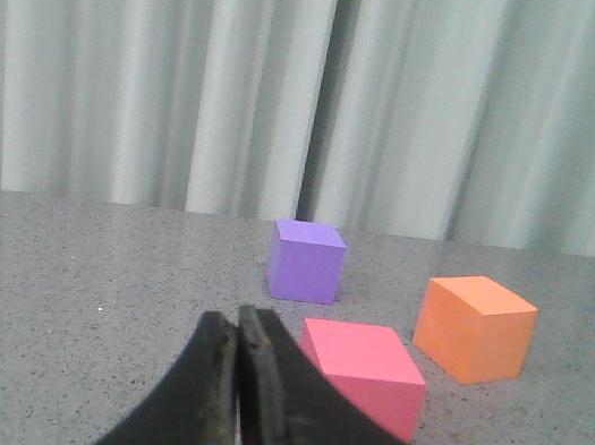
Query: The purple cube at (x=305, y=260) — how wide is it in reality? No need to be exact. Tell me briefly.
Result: Around 7cm, I'd say.
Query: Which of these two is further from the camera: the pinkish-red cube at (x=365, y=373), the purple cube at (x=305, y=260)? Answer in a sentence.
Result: The purple cube is the farther one.
